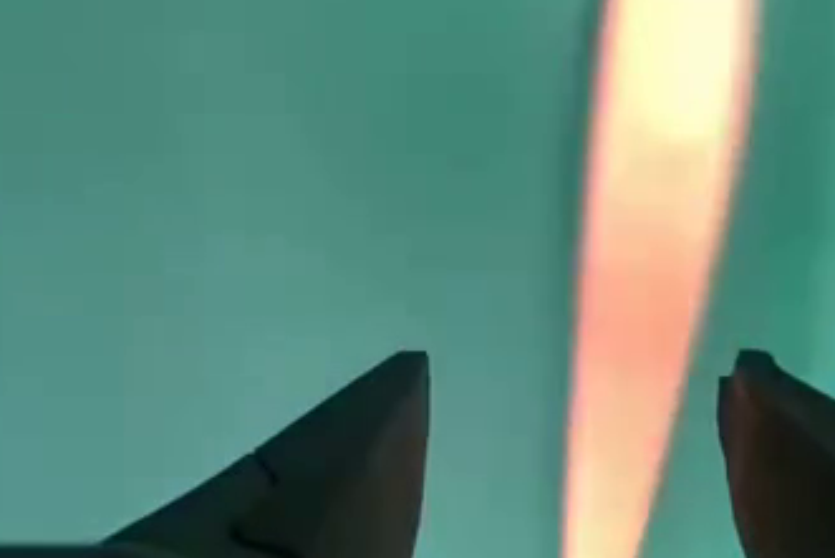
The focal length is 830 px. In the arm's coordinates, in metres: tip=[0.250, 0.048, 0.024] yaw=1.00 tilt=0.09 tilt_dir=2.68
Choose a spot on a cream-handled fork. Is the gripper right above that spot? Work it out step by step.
Cream-handled fork: pixel (652, 223)
Where the gripper would land: (561, 332)
Gap right in the picture ≈ 0.013 m
Gap up in the picture ≈ 0.018 m
Picture right, in the arm's axes = (cos(yaw), sin(yaw)) = (cos(1.00), sin(1.00)) = (0.540, 0.841)
Picture up, in the arm's axes = (-sin(yaw), cos(yaw)) = (-0.841, 0.540)
Move = gap right · picture right + gap up · picture up = 0.013 · (0.540, 0.841) + 0.018 · (-0.841, 0.540) = (-0.008, 0.021) m
Target = tip + move = (0.250, 0.048) + (-0.008, 0.021) = (0.242, 0.069) m
Distance to move = √((-0.008)² + 0.021²) = 0.022 m
Lined up (within 0.02 m)? 0.022 ≥ 0.02, so no
